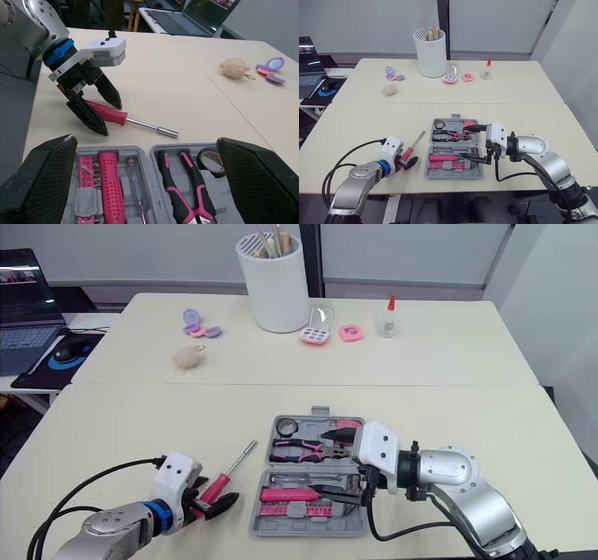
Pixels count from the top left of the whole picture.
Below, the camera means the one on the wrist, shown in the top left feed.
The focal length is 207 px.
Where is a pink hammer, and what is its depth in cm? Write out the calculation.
Position in the image: (111, 196)
Edges: (102, 204), (123, 201)
Apparent span = sqrt((123 - 102)**2 + (204 - 201)**2) = 21 px
True span ~ 2.2 cm
Depth = focal length * true span / apparent span = 207 * 2.2 / 21 = 21.7 cm
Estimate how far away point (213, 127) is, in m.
0.367
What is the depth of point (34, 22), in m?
0.242
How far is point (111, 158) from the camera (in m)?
0.259
